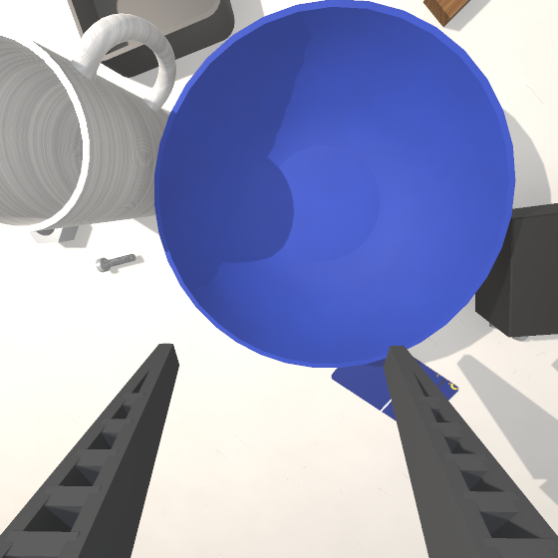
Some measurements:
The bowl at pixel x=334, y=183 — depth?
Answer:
222 mm
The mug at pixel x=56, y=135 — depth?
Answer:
210 mm
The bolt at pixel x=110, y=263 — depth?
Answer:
256 mm
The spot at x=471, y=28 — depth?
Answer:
193 mm
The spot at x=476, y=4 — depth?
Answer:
189 mm
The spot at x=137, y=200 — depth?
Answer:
189 mm
